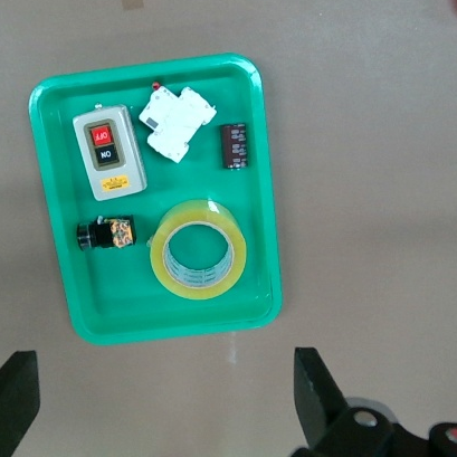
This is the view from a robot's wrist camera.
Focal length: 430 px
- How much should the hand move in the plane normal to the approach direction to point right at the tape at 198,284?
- Right by 1.3 centimetres / down by 7.6 centimetres
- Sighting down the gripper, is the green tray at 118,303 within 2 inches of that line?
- No
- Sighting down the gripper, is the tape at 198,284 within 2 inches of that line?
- No
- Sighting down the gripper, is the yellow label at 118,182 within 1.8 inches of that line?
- No
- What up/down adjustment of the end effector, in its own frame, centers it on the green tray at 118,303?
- Down by 11.5 centimetres
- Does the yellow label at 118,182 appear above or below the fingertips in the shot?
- Above
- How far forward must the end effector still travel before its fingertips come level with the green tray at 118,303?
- 39.1 centimetres
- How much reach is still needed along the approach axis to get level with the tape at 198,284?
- 34.4 centimetres
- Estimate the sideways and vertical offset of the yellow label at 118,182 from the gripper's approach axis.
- Left by 7.5 centimetres / up by 4.7 centimetres
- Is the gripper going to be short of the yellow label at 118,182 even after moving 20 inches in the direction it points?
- No
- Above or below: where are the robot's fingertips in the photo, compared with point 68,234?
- Below
